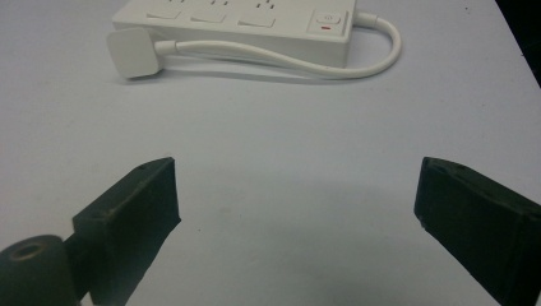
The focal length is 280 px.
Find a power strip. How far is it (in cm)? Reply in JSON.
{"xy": [249, 24], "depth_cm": 22.8}
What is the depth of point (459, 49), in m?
0.233
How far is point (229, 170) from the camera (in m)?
0.175
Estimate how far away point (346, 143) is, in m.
0.182
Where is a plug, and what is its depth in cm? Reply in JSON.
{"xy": [130, 54], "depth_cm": 21.9}
